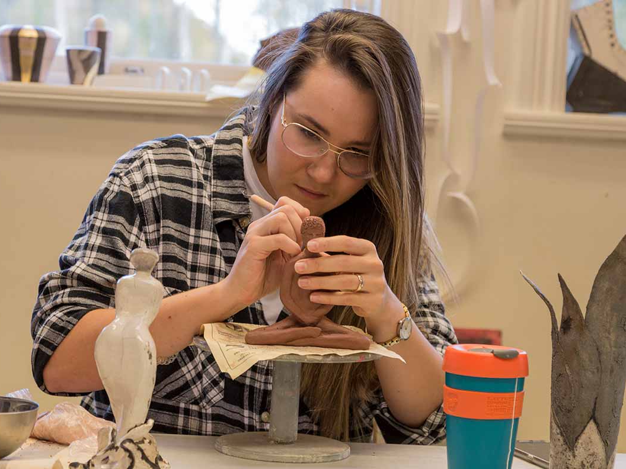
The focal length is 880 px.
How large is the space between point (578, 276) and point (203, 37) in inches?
51.9

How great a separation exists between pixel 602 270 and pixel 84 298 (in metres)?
0.81

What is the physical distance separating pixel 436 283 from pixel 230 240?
0.46 m

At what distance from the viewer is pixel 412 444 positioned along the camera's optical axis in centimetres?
156

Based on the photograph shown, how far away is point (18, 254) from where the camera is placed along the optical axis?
8.01ft

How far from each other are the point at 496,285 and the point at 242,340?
1466 mm

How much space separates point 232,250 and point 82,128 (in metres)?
0.99

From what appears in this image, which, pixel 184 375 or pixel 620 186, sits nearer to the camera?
pixel 184 375

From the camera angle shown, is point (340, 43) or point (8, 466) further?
point (340, 43)

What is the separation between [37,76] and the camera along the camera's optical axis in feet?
8.02

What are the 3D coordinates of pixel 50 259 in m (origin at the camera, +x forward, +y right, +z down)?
(2.45, -0.73, 0.07)

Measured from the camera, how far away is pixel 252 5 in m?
2.67

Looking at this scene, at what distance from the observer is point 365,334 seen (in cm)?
133

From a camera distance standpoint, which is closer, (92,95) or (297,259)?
(297,259)

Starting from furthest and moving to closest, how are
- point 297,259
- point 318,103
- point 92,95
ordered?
1. point 92,95
2. point 318,103
3. point 297,259

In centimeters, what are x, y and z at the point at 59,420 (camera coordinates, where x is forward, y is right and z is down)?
(123, -36, 26)

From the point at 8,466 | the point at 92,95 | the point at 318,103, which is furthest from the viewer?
the point at 92,95

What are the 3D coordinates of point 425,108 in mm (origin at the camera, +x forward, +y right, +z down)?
(2452, 312, -352)

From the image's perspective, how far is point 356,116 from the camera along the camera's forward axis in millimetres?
1503

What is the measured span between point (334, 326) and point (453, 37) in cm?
144

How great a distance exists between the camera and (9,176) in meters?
2.42

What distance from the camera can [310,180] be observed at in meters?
1.53

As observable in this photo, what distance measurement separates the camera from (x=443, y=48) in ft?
8.07
